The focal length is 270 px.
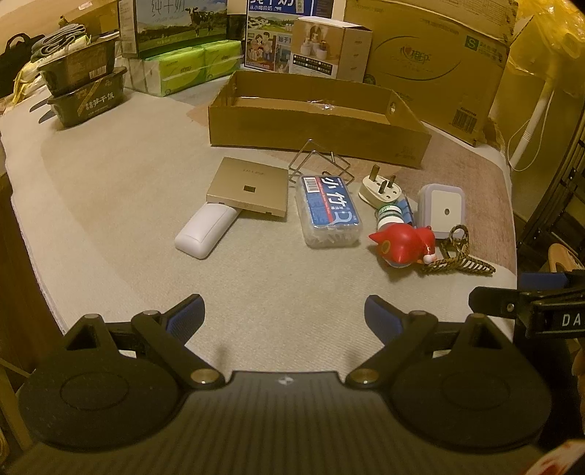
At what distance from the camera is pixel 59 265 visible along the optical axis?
0.224 m

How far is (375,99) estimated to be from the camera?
1.690 ft

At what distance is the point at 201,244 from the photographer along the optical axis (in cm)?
25.0

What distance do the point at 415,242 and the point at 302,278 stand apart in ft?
0.381

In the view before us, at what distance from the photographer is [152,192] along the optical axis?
312mm

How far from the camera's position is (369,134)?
14.40 inches

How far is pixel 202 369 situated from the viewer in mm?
62

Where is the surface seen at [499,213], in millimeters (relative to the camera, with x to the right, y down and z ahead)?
(357, -30, 351)

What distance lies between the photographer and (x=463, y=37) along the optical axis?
373 millimetres

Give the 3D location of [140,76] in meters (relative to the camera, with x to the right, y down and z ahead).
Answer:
(-0.355, -0.381, 0.519)

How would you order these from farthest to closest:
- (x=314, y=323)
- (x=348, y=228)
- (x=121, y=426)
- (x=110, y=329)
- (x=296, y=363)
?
(x=348, y=228) > (x=314, y=323) > (x=296, y=363) > (x=110, y=329) > (x=121, y=426)

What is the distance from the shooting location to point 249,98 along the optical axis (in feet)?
1.718

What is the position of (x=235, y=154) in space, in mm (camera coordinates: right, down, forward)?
(-72, -111, 377)

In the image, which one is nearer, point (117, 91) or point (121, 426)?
point (121, 426)

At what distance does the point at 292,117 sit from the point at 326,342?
0.286 metres

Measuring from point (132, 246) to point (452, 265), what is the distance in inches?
13.76

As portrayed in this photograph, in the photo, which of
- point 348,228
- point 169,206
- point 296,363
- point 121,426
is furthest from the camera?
point 169,206

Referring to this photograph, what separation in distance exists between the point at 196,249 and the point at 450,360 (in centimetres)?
23.2

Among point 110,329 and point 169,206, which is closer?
point 110,329

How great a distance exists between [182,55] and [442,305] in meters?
0.671

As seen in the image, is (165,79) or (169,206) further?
(165,79)

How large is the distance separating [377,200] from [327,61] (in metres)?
0.364

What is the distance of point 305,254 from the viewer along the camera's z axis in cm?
27.2
